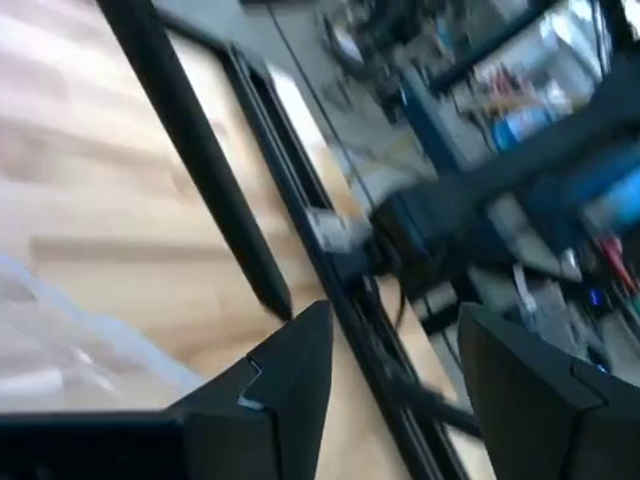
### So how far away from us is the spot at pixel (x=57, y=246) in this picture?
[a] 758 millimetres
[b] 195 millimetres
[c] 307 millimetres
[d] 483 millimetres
[c]

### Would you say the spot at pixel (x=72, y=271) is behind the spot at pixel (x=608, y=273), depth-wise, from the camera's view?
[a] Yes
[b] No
[b]

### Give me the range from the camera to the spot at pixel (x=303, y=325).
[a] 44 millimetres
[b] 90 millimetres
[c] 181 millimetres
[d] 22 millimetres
[b]

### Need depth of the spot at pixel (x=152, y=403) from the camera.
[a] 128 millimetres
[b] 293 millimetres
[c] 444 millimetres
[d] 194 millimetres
[b]

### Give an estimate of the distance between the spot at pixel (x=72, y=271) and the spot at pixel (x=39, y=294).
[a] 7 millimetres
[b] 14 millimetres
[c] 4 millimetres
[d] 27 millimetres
[d]

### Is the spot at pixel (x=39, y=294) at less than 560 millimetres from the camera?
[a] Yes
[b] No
[a]

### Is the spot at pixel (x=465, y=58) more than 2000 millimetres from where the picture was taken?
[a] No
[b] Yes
[a]

